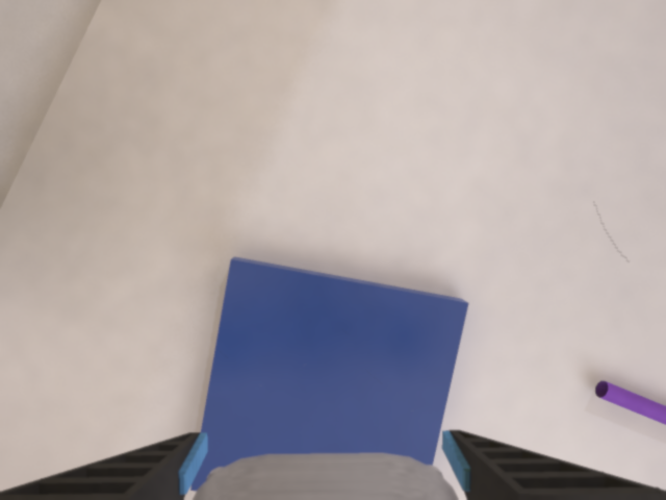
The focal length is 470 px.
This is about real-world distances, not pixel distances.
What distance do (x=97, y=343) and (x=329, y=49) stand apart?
128 mm

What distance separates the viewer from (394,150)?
16.0 cm

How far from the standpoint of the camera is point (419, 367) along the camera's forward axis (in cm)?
16.0

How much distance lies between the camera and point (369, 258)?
0.536ft

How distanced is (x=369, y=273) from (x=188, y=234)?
6.4 cm

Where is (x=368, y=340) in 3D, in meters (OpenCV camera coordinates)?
(0.012, 0.031, 0.158)

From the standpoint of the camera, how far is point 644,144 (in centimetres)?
16.4

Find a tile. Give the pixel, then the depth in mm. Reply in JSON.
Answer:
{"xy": [327, 367], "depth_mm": 158}

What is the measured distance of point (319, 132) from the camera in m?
0.158

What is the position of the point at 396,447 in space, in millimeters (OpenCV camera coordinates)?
(22, 69, 163)

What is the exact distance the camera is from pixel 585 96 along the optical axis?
161 mm

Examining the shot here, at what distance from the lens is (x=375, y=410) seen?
161 millimetres

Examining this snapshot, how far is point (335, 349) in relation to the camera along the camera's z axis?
158 millimetres

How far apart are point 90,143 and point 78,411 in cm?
9.3

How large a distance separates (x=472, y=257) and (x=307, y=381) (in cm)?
7.2
